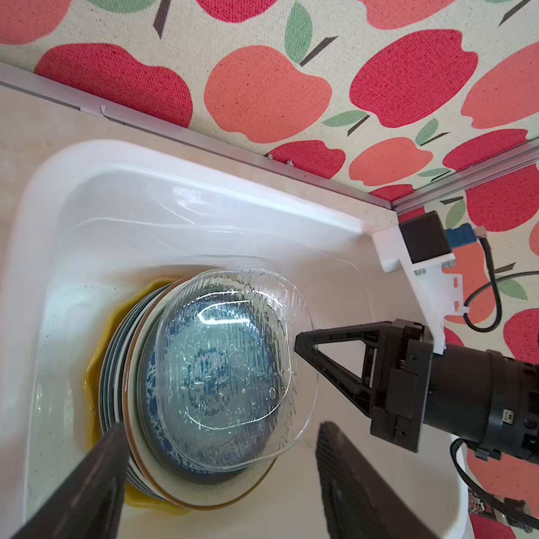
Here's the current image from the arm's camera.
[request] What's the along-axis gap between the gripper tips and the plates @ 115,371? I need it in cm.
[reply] 10.8cm
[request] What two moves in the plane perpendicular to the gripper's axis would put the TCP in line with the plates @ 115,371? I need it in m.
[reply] Left by 0.084m, down by 0.084m
